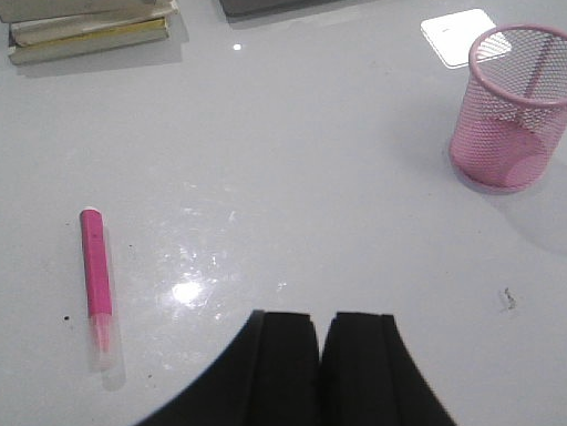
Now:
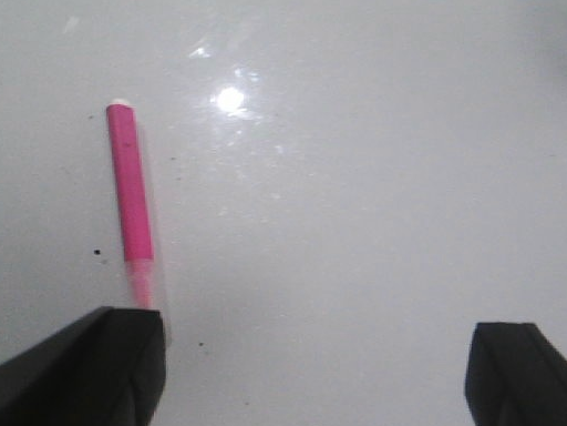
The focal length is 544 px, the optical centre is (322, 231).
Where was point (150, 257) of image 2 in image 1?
[109, 313]
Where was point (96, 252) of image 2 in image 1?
[66, 318]
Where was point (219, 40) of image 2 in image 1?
[166, 167]
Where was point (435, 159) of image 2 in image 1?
[327, 226]
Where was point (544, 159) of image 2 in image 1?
[405, 219]
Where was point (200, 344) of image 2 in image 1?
[149, 376]
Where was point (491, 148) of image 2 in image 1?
[367, 215]
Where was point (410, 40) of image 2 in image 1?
[303, 155]
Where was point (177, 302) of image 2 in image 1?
[131, 346]
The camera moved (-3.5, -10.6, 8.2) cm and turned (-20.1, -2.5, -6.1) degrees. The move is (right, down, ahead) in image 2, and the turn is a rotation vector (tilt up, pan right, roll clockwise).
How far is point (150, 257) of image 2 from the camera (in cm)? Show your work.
Match in image 1: (109, 313)
Lens distortion: small
Without the rotation = (109, 313) rotated by (20.1, 2.5, 6.1) degrees = (136, 98)
Parallax in y = 98 − 257 = -159 px
Pixels from centre = 98 − 231 = -133 px
Depth = (focal length × move down − pixels from centre × move ahead) / parallax = (544 × (-10.6) − (-133) × 8.2) / (-159) = (-5766.4 − (-1090.6)) / (-159) = -4675.8 / (-159) = 29.4 cm
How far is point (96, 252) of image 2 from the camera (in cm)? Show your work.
Match in image 1: (66, 318)
Lens distortion: small
Without the rotation = (66, 318) rotated by (20.1, 2.5, 6.1) degrees = (94, 99)
Parallax in y = 99 − 252 = -153 px
Pixels from centre = 99 − 231 = -132 px
Depth = (focal length × move down − pixels from centre × move ahead) / parallax = (544 × (-10.6) − (-132) × 8.2) / (-153) = (-5766.4 − (-1082.4)) / (-153) = -4684 / (-153) = 30.6 cm
